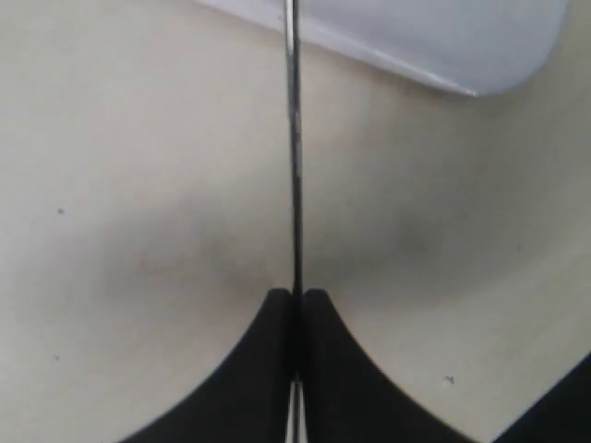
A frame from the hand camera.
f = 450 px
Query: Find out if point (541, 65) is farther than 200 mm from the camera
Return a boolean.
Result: false
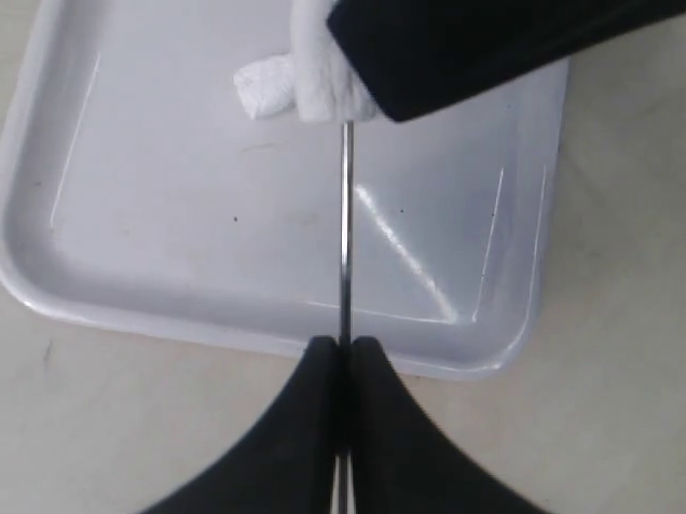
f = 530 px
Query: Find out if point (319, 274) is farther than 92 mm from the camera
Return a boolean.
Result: true
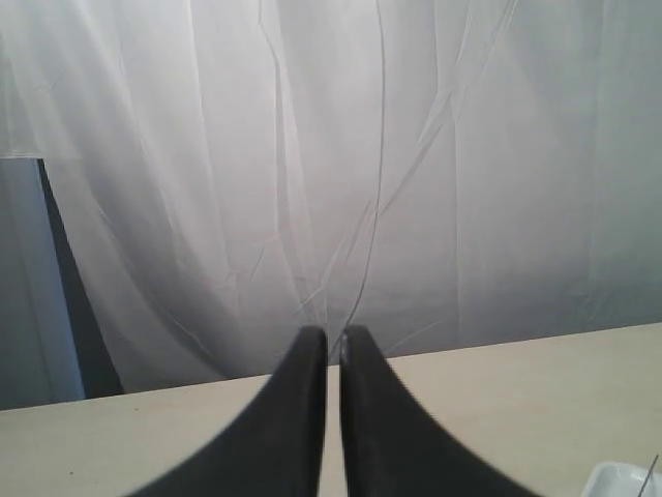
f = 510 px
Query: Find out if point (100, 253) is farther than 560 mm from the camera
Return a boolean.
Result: true
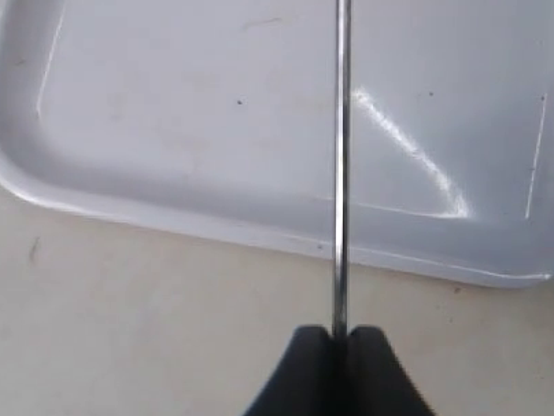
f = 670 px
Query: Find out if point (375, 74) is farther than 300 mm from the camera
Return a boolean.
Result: false
